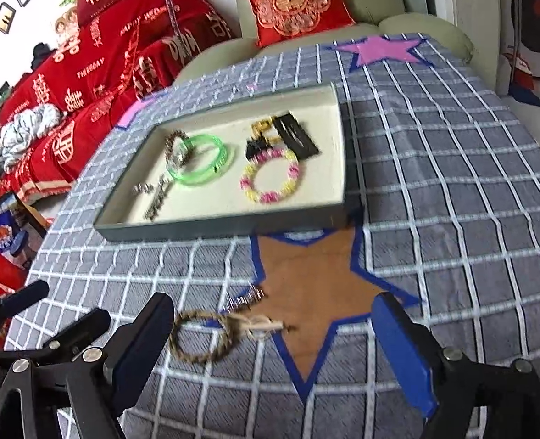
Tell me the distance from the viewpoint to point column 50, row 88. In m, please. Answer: ~1.523 metres
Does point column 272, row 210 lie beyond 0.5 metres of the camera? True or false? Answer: False
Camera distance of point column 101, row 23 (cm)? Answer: ~125.6 centimetres
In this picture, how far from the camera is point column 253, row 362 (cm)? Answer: ~18.4 centimetres
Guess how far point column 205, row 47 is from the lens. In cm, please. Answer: ~125.2 centimetres
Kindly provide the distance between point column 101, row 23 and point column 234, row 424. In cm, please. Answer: ~208.8 centimetres
